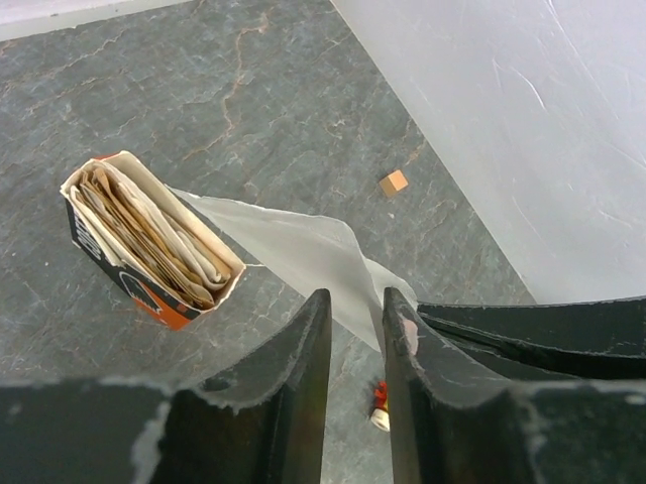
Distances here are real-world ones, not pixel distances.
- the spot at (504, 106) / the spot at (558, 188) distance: 0.14 metres
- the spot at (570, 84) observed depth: 0.53 metres
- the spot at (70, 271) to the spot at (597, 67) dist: 0.62 metres
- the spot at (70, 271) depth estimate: 0.43 metres
